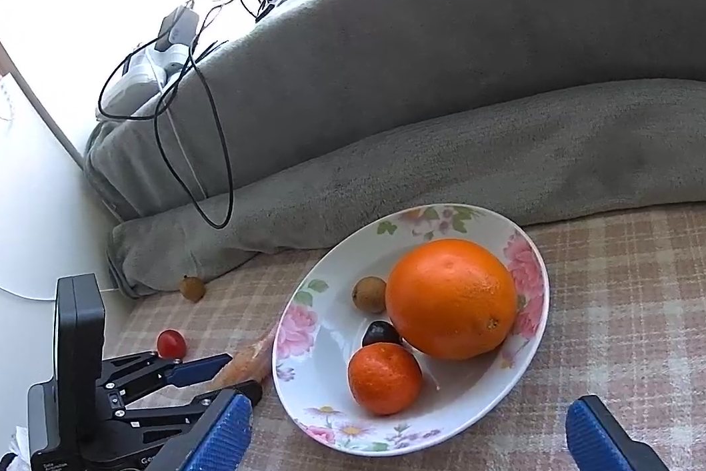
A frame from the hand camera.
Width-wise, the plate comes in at 17.4 cm.
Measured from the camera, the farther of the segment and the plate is the segment.
